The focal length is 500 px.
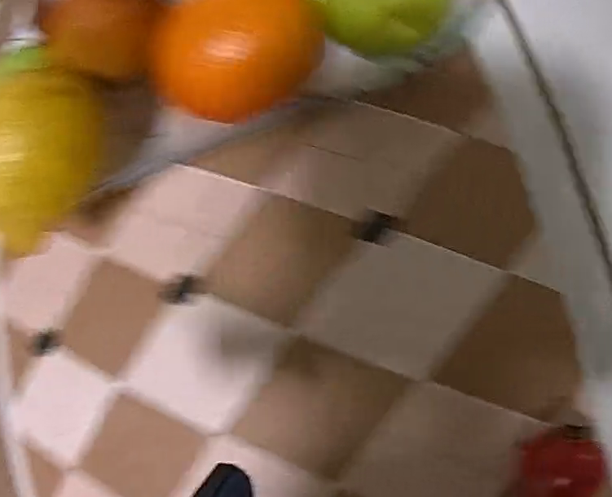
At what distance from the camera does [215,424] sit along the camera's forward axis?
0.19 meters

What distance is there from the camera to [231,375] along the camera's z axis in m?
0.19

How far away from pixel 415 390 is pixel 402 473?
32 millimetres

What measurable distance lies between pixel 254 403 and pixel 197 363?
1.16 inches

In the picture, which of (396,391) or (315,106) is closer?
(396,391)

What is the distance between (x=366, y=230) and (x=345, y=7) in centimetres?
8.6

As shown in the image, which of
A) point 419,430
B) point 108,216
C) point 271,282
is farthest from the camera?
point 108,216

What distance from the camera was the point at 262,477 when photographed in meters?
0.18

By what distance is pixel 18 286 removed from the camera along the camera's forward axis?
0.23 metres

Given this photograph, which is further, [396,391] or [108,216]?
[108,216]

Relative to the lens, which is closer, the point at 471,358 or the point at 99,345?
the point at 471,358

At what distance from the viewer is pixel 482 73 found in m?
0.20

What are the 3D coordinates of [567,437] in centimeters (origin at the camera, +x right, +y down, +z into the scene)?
(8.5, 6.2, 14.1)

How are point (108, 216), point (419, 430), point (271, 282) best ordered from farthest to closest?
1. point (108, 216)
2. point (271, 282)
3. point (419, 430)

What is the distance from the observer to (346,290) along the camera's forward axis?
0.621ft

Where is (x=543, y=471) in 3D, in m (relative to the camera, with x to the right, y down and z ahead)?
(0.075, 0.072, 0.137)

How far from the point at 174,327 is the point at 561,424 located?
15.9 centimetres

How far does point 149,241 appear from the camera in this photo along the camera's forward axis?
0.22 meters

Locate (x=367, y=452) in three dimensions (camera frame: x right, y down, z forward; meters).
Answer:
(0.020, 0.075, 0.172)

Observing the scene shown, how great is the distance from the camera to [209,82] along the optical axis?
0.17 metres

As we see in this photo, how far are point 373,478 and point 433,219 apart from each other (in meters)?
0.10

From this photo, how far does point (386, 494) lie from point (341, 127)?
14.7 centimetres

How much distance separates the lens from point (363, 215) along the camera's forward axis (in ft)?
0.64
